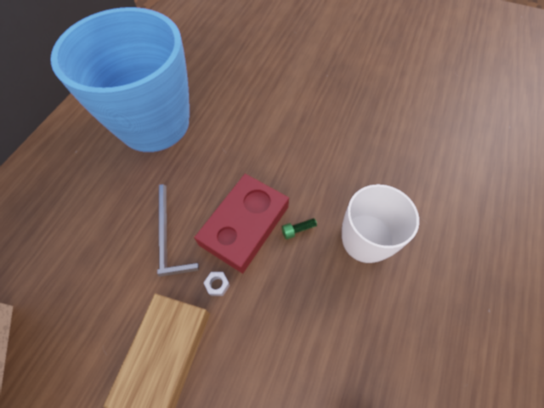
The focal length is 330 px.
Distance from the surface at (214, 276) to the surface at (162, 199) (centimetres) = 8.6 centimeters
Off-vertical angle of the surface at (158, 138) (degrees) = 12 deg
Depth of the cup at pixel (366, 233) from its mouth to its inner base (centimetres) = 4.3 centimeters
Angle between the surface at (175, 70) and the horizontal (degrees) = 87 deg
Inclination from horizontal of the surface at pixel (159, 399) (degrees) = 0 deg
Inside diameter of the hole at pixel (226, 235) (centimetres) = 1.6 centimeters
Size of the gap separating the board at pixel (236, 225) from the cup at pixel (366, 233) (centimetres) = 4.8 centimeters
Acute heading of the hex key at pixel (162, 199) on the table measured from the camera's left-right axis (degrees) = 81 deg
